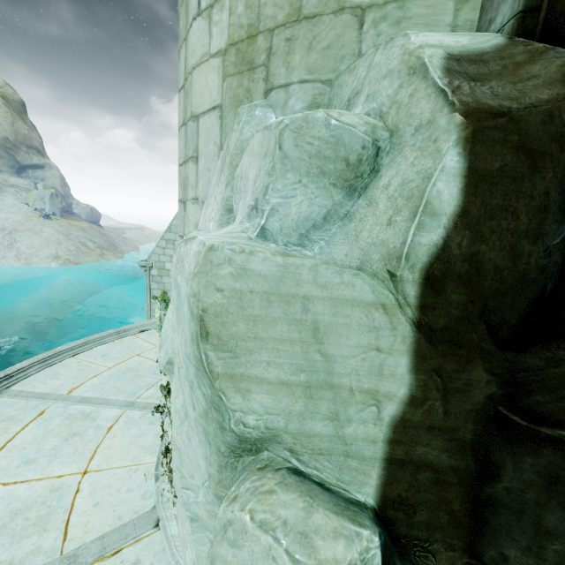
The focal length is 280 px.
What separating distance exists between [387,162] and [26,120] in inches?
3053

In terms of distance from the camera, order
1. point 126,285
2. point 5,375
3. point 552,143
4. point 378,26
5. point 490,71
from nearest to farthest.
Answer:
point 552,143 → point 490,71 → point 378,26 → point 5,375 → point 126,285

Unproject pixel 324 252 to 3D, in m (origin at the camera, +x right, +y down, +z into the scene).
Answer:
(0.20, -0.14, 1.37)

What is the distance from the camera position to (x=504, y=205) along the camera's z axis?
1.08 m

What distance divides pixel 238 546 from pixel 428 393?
0.85 metres

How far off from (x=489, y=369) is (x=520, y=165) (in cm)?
78

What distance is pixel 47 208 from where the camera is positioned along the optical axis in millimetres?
46531

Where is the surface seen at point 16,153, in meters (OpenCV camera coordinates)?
(-47.40, -23.03, 50.31)

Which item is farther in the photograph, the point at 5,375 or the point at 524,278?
the point at 5,375

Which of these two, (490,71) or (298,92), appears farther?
(298,92)

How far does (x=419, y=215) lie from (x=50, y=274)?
4984 cm

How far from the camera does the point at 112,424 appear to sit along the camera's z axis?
517 centimetres

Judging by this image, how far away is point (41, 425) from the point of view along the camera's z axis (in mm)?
5012

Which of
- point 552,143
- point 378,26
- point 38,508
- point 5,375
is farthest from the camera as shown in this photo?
point 5,375

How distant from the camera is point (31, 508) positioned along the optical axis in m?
3.65

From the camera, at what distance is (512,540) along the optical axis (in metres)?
1.03

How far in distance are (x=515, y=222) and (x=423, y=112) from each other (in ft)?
1.88

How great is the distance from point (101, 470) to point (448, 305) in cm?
536

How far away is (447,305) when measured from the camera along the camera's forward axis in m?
1.13

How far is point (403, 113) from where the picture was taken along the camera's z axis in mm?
1243

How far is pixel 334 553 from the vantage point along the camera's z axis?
0.83 metres

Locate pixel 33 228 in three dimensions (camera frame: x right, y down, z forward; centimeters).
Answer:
(-3741, -817, 4253)

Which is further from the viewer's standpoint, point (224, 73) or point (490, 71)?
point (224, 73)
